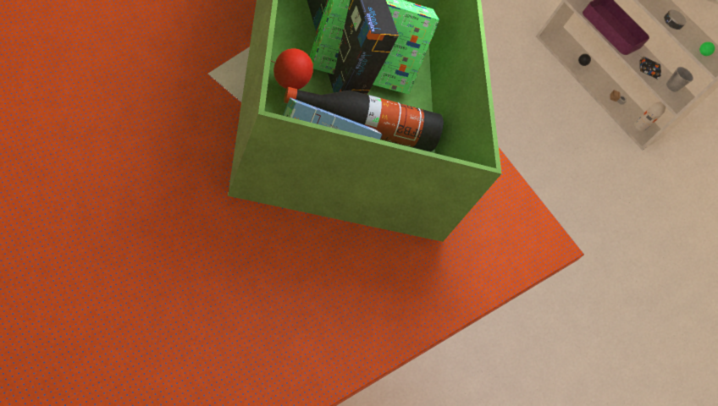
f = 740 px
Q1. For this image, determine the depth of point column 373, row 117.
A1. Point column 373, row 117 sits about 137 cm away.

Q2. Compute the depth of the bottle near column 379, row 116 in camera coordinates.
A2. Its depth is about 137 cm.

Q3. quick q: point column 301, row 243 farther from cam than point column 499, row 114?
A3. no

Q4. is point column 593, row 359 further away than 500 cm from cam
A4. no

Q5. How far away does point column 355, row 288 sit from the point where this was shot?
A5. 123 cm.

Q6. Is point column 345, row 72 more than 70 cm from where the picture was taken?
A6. yes

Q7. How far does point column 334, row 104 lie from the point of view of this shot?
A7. Looks like 136 cm.

